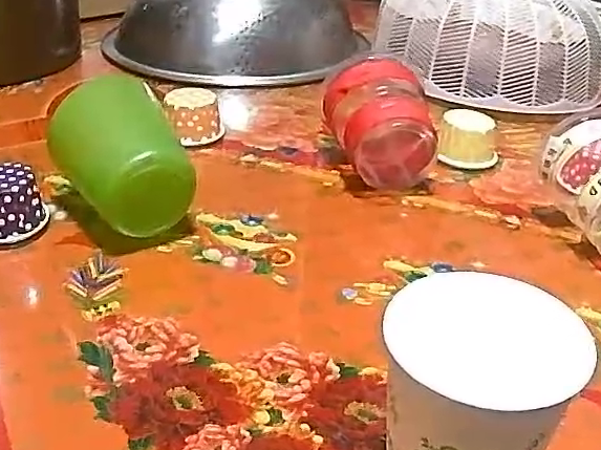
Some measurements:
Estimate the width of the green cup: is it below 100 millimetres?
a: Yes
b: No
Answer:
a
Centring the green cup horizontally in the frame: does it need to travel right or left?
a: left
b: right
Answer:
b
